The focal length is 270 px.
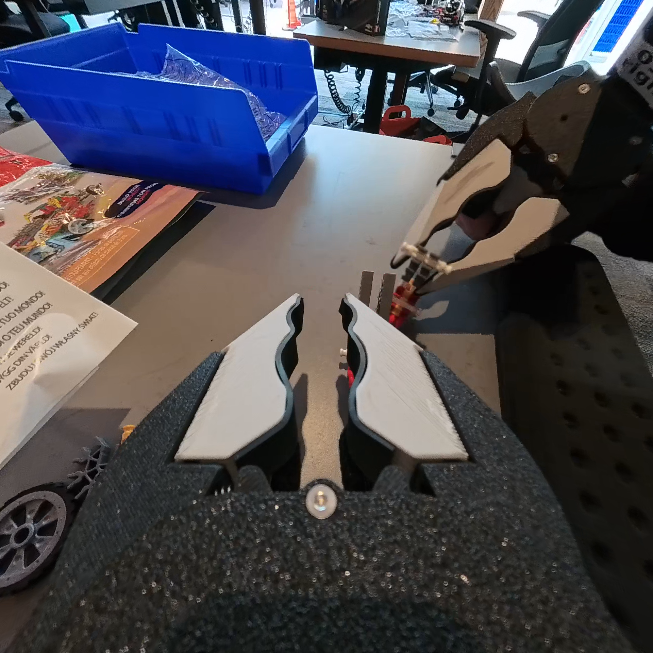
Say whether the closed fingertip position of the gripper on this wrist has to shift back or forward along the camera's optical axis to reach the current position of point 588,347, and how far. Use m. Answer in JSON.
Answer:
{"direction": "forward", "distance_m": 0.046}

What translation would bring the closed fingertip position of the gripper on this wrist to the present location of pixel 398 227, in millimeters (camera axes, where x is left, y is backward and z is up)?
(-80, -154, 95)

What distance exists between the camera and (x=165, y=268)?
25.5cm

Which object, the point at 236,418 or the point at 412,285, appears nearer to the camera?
the point at 236,418

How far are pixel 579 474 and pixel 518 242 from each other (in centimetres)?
13.9

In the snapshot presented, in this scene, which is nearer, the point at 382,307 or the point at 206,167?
the point at 382,307

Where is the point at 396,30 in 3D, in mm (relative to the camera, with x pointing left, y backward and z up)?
(-303, -1186, 1281)

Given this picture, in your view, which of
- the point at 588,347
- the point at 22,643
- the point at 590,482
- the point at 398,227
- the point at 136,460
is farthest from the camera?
the point at 398,227

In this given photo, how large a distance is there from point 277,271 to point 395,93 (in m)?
2.559

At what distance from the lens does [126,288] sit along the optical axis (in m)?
0.240

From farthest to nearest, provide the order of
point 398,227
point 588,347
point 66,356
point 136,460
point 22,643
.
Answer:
point 398,227
point 588,347
point 66,356
point 136,460
point 22,643

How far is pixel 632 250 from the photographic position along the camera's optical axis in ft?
0.809

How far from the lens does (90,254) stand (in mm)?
229

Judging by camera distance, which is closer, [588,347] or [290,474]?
[290,474]

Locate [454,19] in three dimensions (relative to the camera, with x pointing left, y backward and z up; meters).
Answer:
(-0.632, -1.348, 1.512)

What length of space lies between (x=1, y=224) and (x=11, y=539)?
0.962 ft

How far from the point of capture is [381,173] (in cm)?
37.1

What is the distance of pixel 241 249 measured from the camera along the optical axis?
275mm

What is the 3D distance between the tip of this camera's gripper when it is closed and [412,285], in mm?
79

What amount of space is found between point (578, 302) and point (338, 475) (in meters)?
0.232

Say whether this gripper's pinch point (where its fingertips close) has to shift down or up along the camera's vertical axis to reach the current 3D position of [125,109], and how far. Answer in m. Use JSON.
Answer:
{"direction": "up", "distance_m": 0.204}

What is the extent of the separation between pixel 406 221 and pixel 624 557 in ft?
0.969

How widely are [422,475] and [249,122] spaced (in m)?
0.316

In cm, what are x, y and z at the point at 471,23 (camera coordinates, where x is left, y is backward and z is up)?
(-67.2, -127.2, 140.8)

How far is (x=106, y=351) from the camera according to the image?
0.305ft

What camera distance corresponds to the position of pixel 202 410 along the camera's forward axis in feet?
0.242

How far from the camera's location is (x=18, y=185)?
31.6 cm
